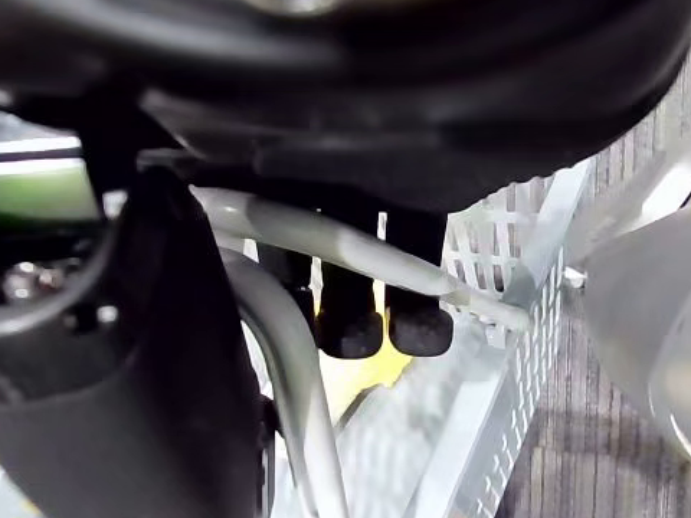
### Tell me: the surface at (259, 415) or the surface at (570, 387), which is nearer the camera? Return JSON.
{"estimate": "surface at (259, 415)"}

### checking depth order, the surface at (297, 229) or the surface at (370, 107) nearer the camera? Return JSON.
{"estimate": "surface at (370, 107)"}

### What's the camera depth reading for the surface at (197, 222)? Use cm. Return JSON.
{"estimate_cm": 5.8}

### For the surface at (264, 433) and the surface at (192, 104), which is farther from the camera? Return JSON.
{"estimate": "surface at (264, 433)"}

### Give the 3D distance separating the surface at (192, 104) and the surface at (259, 415). Use cm. Return JSON.
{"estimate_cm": 5.4}

### What's the as-the-crow-flies distance from the surface at (370, 107) to the surface at (297, 229)? Use cm. Return JSON.
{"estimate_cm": 3.8}

